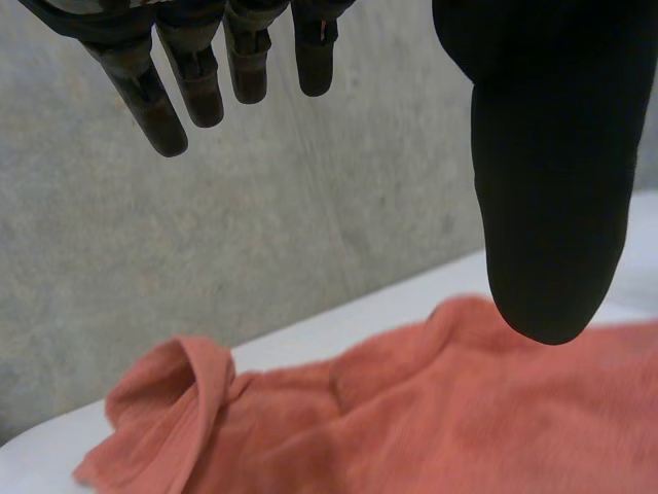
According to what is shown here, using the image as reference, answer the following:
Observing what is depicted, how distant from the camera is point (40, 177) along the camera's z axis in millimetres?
565

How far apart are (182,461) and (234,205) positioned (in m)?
0.404

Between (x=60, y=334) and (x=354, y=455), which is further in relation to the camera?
(x=60, y=334)

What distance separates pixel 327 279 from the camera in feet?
2.276

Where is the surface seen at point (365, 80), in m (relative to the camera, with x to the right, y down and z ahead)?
(0.060, -0.287, 0.680)

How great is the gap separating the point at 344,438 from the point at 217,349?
0.169 m

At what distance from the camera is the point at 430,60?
2.326 feet

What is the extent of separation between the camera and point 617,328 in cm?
35.0

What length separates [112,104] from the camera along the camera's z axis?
22.81 inches

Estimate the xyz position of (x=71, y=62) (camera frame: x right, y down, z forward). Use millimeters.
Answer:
(-362, -264, 560)

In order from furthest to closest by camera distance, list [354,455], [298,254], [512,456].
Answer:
[298,254], [354,455], [512,456]

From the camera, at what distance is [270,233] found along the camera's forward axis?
26.00 inches

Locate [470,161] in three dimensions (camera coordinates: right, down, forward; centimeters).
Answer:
(26.2, -16.7, 75.1)

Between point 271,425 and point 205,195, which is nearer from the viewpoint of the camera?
point 271,425

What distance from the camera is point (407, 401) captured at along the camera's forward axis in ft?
1.013

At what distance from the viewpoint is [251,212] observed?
0.649 meters

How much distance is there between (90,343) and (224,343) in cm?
19.6

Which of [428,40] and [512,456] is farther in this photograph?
[428,40]

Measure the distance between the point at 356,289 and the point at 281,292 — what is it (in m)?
0.132

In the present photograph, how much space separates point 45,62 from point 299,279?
1.567 feet

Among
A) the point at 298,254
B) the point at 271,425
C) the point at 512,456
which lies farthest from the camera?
the point at 298,254

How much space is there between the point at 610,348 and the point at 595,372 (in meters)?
0.040

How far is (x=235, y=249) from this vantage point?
647 mm
